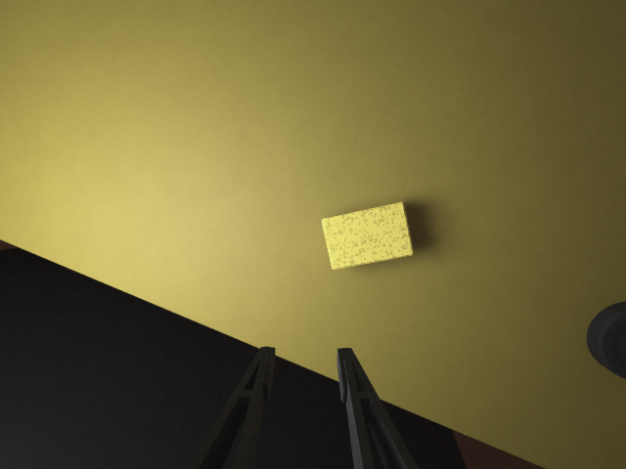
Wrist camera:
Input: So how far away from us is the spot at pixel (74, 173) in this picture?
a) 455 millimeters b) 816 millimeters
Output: a)
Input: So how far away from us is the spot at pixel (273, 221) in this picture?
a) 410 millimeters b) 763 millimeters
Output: a)
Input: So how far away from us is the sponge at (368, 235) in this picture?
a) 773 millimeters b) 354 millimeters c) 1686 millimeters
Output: b)
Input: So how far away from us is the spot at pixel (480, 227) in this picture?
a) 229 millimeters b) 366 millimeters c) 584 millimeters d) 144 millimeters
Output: b)
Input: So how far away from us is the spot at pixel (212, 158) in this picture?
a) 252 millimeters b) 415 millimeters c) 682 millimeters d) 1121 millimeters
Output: b)
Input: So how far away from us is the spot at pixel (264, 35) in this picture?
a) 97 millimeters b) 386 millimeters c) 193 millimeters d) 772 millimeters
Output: b)
